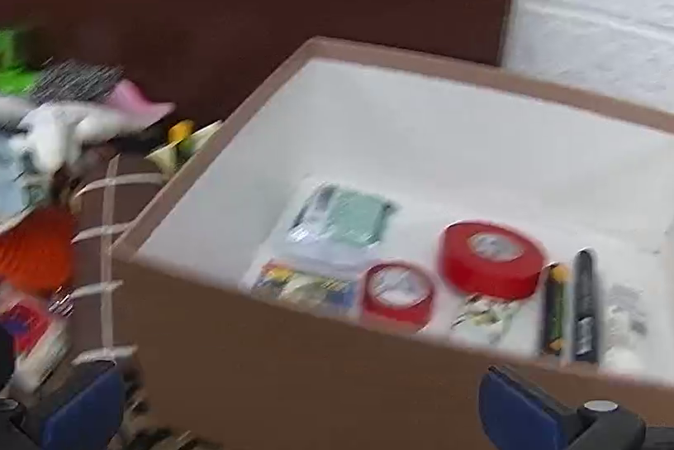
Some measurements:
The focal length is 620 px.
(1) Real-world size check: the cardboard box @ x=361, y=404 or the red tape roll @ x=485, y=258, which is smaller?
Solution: red tape roll
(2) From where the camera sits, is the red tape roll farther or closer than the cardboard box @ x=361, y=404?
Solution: farther
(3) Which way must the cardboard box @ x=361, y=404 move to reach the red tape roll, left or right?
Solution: right
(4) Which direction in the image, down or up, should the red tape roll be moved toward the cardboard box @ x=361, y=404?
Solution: down
